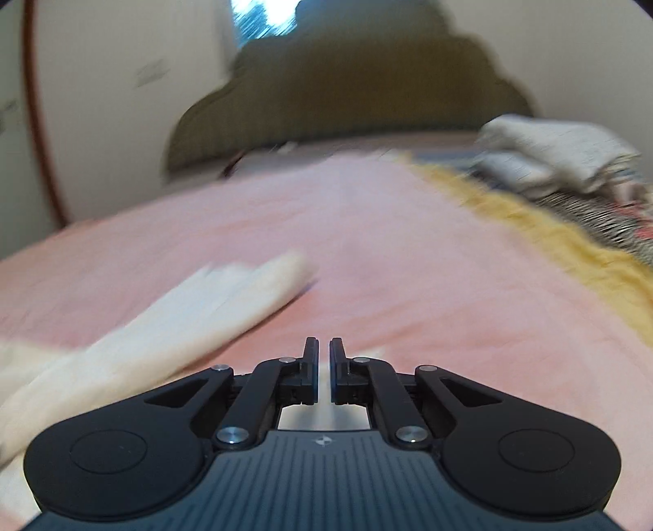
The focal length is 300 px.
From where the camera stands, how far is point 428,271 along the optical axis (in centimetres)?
28.6

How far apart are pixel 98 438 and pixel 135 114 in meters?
1.676

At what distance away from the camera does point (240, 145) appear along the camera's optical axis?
4.286 ft

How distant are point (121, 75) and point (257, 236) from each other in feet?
4.897

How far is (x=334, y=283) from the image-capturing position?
11.44 inches

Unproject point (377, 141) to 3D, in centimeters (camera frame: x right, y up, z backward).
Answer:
(24.6, 61.4, -128.9)

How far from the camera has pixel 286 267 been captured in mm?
289

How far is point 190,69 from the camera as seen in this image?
112.7 cm

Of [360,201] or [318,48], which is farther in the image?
[318,48]

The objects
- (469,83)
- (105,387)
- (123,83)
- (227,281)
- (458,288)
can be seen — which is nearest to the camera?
(105,387)

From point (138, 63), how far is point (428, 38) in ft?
4.862

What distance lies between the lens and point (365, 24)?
109.4 cm

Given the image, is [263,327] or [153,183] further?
[153,183]

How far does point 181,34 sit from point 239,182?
1135 millimetres

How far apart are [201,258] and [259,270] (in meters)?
0.123

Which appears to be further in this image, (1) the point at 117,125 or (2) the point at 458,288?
(1) the point at 117,125

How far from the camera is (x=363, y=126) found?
53.61 inches

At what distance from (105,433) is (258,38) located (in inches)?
60.87

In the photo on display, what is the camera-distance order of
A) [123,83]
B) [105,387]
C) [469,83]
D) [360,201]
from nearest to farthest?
[105,387] → [360,201] → [123,83] → [469,83]

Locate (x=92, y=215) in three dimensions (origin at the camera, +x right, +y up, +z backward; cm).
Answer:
(-134.1, 35.5, -138.1)

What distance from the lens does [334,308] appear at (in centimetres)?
25.9

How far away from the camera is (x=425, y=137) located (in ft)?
4.491

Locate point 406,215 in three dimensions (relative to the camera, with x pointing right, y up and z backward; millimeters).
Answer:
(114, 85, -405)
